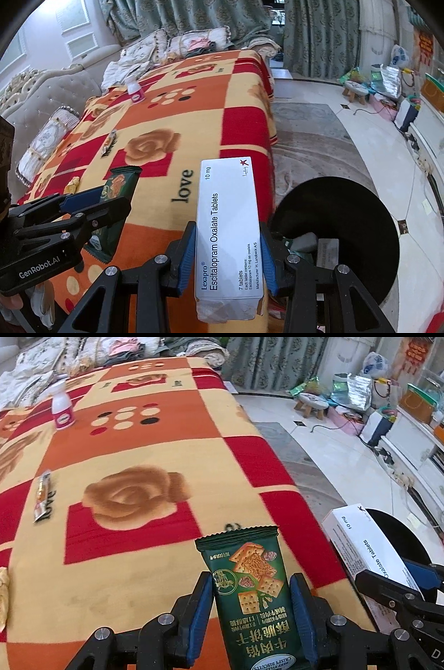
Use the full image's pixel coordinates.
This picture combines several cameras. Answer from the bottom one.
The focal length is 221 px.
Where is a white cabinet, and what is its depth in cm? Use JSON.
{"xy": [430, 450], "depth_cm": 111.6}
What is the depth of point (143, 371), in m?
0.581
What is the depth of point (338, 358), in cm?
161.8
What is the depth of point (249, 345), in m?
1.563
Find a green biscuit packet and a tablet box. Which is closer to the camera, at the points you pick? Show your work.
Green biscuit packet: at (255, 596), depth ~ 10.6 cm
Tablet box: at (365, 550), depth ~ 13.8 cm
Comparison: 10.6 < 13.8
Answer: green biscuit packet
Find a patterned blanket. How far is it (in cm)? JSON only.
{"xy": [140, 450], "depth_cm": 30.0}
